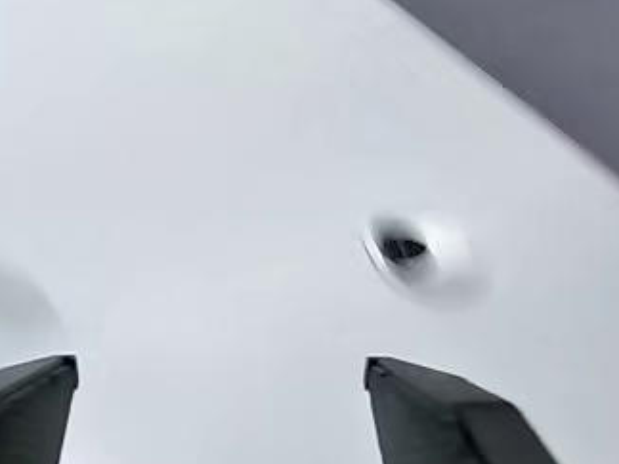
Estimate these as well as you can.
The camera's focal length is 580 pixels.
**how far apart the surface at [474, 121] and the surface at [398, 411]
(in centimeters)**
I get 33.4 centimeters.

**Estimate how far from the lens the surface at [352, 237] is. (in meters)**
It's about 0.294 meters away.

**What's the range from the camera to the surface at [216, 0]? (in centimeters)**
That's 45.5 centimeters.

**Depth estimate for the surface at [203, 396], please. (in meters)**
Looks like 0.210 meters.

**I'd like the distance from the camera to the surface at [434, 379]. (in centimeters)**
It's 8.9 centimeters away.

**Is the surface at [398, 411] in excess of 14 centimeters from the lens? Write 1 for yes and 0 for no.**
0

